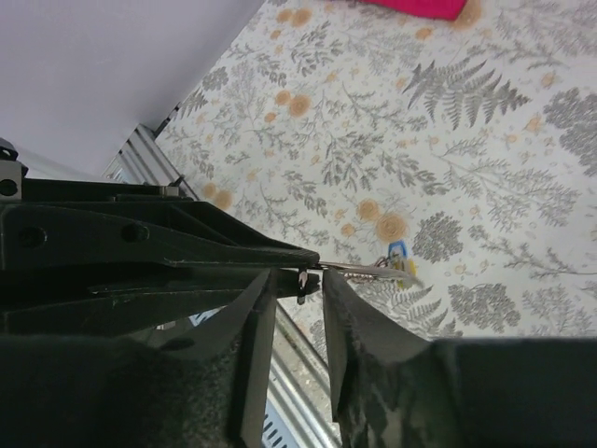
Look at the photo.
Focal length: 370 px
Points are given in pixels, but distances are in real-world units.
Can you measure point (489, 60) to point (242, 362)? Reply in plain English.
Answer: Somewhere around 527 mm.
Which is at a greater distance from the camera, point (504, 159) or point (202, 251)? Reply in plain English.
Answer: Point (504, 159) is further away.
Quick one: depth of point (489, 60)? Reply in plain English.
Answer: About 465 mm.
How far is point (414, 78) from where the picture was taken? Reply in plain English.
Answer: Roughly 508 mm from the viewpoint.
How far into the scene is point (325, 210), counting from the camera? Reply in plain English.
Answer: Its depth is about 521 mm.
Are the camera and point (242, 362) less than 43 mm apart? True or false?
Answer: False.
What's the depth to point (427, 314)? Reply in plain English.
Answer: Maybe 423 mm.
